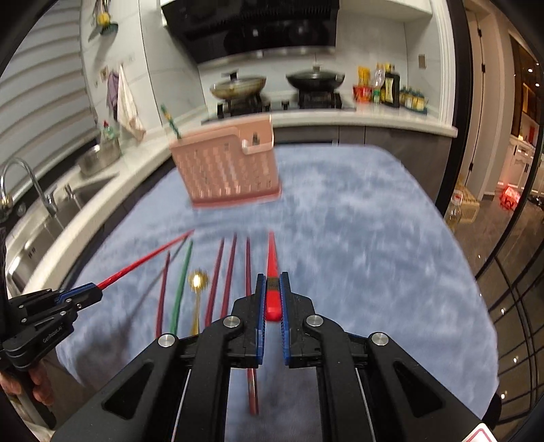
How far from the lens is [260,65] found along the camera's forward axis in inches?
41.87

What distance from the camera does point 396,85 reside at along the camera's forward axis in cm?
80.3

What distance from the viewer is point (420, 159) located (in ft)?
2.683

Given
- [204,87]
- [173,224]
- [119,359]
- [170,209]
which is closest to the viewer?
[119,359]

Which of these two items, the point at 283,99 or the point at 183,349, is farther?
the point at 283,99

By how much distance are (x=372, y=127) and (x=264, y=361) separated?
3.043 feet

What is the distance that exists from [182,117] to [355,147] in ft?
3.116

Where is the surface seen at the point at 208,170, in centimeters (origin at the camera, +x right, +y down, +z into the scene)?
(-11.5, -10.3, 35.3)

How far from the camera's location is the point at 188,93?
1.025 metres

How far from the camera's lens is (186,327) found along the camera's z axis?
0.707 feet

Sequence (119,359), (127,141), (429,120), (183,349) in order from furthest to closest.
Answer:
(127,141) → (429,120) → (119,359) → (183,349)

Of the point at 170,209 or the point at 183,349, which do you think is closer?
the point at 183,349

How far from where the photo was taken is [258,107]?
1.007 meters

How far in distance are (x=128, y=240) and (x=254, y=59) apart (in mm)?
1319

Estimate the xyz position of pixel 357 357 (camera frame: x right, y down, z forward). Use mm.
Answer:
(30, 46, 61)

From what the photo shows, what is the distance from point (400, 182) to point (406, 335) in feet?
1.073

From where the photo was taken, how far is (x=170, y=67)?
31.24 inches

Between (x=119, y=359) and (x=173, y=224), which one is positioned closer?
(x=119, y=359)

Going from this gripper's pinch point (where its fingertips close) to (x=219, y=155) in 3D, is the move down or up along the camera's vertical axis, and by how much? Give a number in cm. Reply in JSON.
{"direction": "up", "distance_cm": 15.9}

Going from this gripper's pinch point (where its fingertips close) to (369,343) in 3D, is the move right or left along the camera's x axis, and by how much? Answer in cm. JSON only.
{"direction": "right", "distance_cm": 3.3}

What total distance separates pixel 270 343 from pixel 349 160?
1.452ft

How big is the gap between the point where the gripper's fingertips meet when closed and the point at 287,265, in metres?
0.140

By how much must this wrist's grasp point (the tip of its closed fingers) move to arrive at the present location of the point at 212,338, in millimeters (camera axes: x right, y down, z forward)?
(-23, 3, -63)

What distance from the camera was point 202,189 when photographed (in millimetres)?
384

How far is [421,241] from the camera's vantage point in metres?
0.252

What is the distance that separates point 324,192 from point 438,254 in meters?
0.228

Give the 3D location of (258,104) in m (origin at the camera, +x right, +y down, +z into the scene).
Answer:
(-0.081, -0.701, 1.048)
